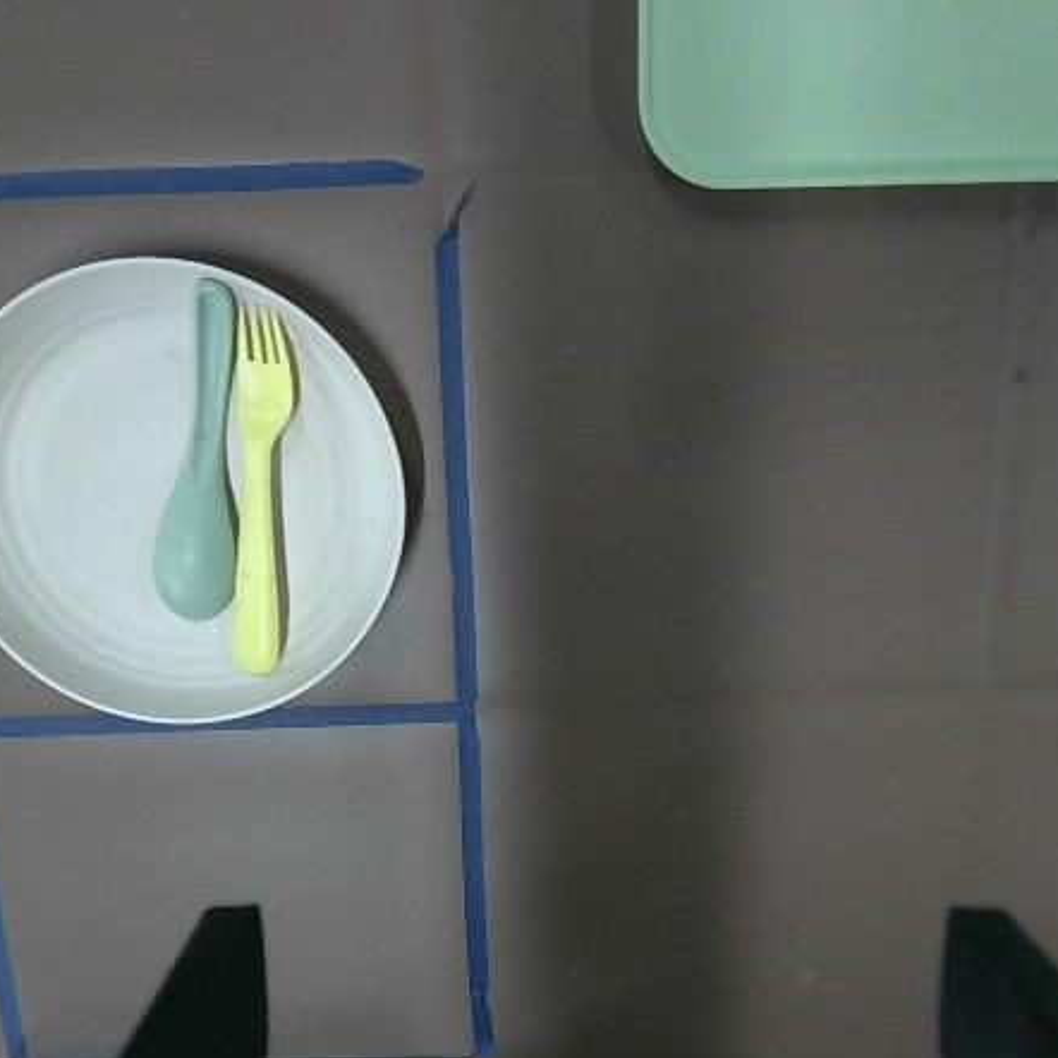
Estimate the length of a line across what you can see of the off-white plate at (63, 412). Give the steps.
Real size ≈ 20.5 cm
Opposite edges: (166, 259), (166, 721)
Size in the image = 721 − 259 = 462 px
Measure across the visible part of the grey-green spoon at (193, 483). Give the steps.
Real size ≈ 14.5 cm
Opposite edges: (193, 288), (193, 618)
Size in the image = 618 − 288 = 330 px
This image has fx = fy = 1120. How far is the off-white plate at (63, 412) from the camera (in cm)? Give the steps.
Depth = focal length × real size / size in the image = 1120 × 20.5 / 462 = 49.7 cm
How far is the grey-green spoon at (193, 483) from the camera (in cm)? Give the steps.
Depth = focal length × real size / size in the image = 1120 × 14.5 / 330 = 49.2 cm
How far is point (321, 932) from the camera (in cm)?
56.0
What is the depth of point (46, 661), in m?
0.51
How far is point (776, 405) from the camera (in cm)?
48.7
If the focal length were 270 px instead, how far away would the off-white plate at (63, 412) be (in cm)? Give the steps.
Depth = focal length × real size / size in the image = 270 × 20.5 / 462 = 12.0 cm
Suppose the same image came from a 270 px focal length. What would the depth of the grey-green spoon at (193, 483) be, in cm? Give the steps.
Depth = focal length × real size / size in the image = 270 × 14.5 / 330 = 11.9 cm
